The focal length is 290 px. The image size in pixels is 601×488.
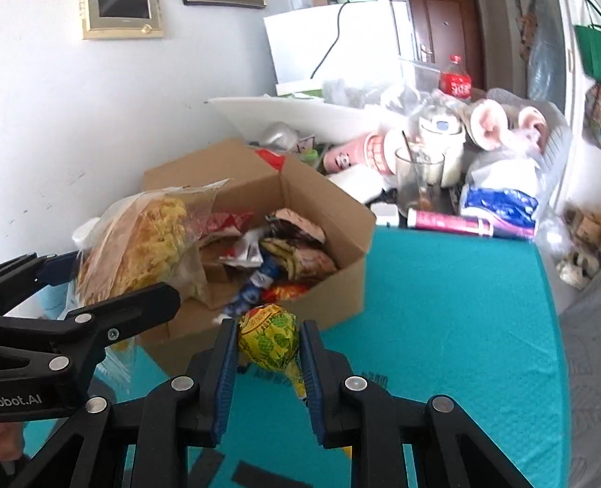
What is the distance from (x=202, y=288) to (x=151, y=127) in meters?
0.456

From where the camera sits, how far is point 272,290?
338mm

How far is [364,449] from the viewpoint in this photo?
0.176ft

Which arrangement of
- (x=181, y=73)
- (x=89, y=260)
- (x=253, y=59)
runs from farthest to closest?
1. (x=253, y=59)
2. (x=181, y=73)
3. (x=89, y=260)

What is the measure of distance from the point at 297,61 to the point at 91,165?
0.791 meters

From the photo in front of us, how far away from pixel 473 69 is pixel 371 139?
3.607m

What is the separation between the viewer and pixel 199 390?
0.073 metres

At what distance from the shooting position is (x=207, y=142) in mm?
787

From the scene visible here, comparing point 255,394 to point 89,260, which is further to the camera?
point 255,394

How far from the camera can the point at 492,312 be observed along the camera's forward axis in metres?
0.290

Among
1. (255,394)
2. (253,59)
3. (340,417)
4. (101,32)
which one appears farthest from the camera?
(253,59)

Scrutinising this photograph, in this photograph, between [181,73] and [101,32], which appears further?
[181,73]

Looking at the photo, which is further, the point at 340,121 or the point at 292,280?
the point at 340,121

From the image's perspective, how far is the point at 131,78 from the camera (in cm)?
49.3

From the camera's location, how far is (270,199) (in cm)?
46.8

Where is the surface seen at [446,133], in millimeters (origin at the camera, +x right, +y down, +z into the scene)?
(279, -208, 470)

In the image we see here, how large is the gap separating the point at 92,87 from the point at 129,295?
568 millimetres

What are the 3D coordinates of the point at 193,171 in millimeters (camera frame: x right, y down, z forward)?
(-200, -140, 510)

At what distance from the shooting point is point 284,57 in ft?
2.979

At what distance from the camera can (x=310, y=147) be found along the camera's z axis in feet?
2.117

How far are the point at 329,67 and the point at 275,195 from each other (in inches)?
27.50

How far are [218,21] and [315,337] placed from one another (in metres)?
1.016

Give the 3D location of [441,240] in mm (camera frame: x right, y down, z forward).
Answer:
(213, -6, 400)
